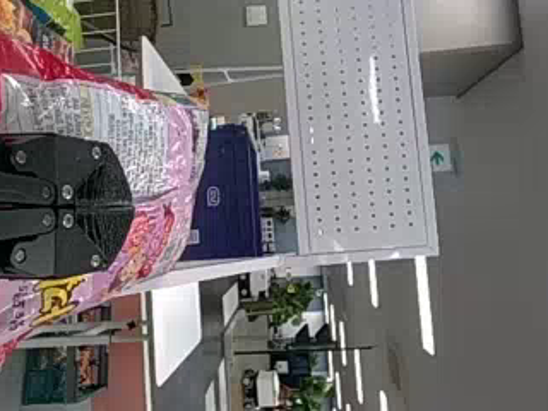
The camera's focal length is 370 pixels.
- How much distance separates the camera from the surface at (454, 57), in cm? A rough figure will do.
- Approx. 232 cm
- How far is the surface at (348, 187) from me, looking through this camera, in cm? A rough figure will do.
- Approx. 53 cm
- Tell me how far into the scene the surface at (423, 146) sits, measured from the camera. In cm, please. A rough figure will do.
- Approx. 53 cm
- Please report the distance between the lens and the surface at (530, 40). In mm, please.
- Approx. 2149 mm
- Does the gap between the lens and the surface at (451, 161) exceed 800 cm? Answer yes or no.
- No
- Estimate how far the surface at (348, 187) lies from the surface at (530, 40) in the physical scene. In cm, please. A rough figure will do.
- Approx. 230 cm
